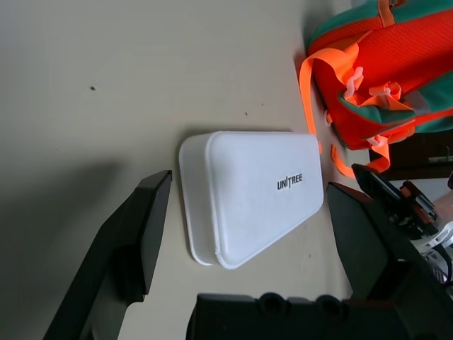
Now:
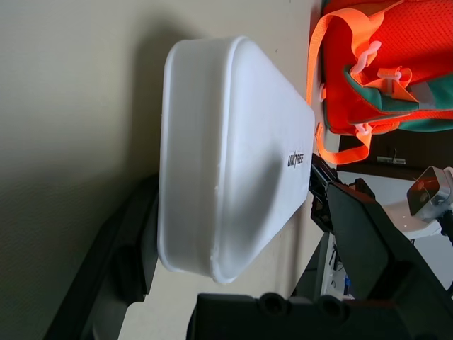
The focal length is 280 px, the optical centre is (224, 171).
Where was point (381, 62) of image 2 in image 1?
[371, 82]
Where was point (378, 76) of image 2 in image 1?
[371, 95]
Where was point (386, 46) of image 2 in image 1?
[371, 68]
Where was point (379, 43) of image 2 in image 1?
[361, 68]
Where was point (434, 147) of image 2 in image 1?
out of view
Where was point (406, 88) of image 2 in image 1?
[399, 100]
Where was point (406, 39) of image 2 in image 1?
[386, 59]
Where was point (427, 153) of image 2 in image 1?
out of view
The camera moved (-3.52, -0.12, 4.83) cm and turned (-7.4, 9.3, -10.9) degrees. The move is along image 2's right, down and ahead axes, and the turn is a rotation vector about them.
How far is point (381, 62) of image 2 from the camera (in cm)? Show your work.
Same point in image 1: (371, 82)
Lens distortion: small
With the camera's turn undone = (371, 82) rotated by (7.4, -9.3, 10.9) degrees = (339, 74)
Disparity in x = 339 - 381 = -42 px
Pixels from centre = 339 - 224 = 115 px
Depth = (focal length · move right - pixels from centre · move ahead) / disparity = (280 · (-3.52) - 115 · 4.83) / (-42) = (-985.6 - 555.45) / (-42) = -1541.05 / (-42) = 36.7 cm
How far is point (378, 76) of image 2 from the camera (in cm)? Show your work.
Same point in image 1: (371, 95)
Lens distortion: small
With the camera's turn undone = (371, 95) rotated by (7.4, -9.3, 10.9) degrees = (336, 86)
Disparity in x = 336 - 378 = -42 px
Pixels from centre = 336 - 224 = 112 px
Depth = (focal length · move right - pixels from centre · move ahead) / disparity = (280 · (-3.52) - 112 · 4.83) / (-42) = (-985.6 - 540.96) / (-42) = -1526.56 / (-42) = 36.3 cm
